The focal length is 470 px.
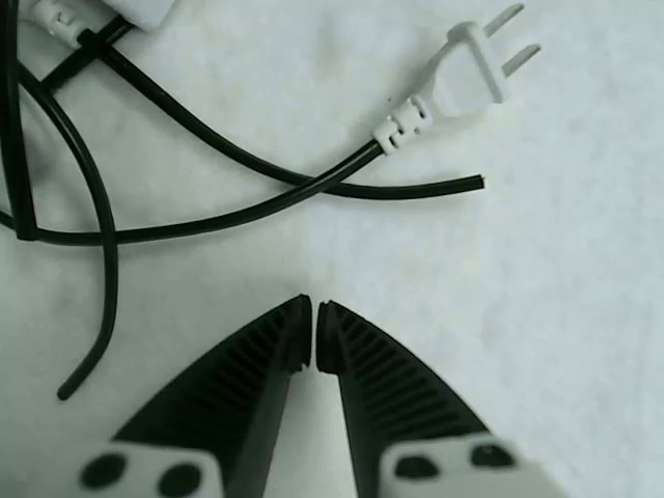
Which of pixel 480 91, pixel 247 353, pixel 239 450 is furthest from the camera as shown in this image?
pixel 480 91

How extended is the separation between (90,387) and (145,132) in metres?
0.082

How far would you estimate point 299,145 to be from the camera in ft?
0.491

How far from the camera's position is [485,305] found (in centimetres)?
14.8

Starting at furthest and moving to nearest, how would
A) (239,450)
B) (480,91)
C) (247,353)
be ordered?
1. (480,91)
2. (247,353)
3. (239,450)

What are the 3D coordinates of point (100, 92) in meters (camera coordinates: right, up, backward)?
(-0.072, 0.048, -0.151)

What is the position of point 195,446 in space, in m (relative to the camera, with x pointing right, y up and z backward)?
(-0.022, -0.034, -0.079)

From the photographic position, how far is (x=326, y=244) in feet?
0.490

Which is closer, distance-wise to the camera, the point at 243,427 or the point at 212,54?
the point at 243,427

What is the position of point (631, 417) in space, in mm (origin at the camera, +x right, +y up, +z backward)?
(95, -55, -147)

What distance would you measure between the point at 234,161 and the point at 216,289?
0.134ft

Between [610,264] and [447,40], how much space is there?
0.284 feet

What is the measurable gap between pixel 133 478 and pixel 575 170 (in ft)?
0.478

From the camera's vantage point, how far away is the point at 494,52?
0.467 ft

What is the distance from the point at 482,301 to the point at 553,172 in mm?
47

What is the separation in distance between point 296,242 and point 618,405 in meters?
0.113

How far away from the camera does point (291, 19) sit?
0.499 feet

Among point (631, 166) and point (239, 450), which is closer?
point (239, 450)

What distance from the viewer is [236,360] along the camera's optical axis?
10.3cm

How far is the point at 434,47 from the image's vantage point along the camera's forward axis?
15.1 centimetres

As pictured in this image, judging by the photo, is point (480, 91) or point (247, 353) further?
point (480, 91)

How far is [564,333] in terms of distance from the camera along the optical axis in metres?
0.148

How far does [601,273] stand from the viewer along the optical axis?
5.85 inches
